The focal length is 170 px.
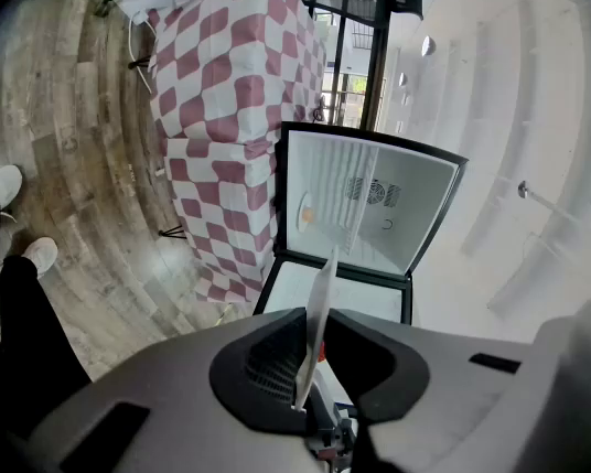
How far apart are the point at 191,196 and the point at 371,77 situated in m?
0.982

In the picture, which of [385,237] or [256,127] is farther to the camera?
[385,237]

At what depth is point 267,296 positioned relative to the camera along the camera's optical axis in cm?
46.1

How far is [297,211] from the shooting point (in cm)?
55.4

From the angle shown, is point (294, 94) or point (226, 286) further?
point (226, 286)

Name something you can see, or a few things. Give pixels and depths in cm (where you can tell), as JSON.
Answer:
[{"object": "fridge", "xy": [367, 208]}, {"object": "plate", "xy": [321, 312], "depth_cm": 9.9}]

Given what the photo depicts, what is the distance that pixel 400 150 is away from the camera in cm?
29.7

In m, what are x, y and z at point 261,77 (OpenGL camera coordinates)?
(-0.080, 0.325, -0.262)

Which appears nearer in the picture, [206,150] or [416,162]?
[206,150]

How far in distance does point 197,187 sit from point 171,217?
24.77 inches

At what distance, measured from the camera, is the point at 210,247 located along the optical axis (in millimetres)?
558

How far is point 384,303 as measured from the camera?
42.9 centimetres

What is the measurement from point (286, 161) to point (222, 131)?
0.556ft

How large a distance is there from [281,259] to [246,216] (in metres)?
0.184

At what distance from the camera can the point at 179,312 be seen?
3.422 ft

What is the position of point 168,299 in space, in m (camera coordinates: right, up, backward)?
(-0.850, -0.417, -0.955)

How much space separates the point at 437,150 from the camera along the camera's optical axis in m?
0.264

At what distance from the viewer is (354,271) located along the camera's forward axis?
500 millimetres
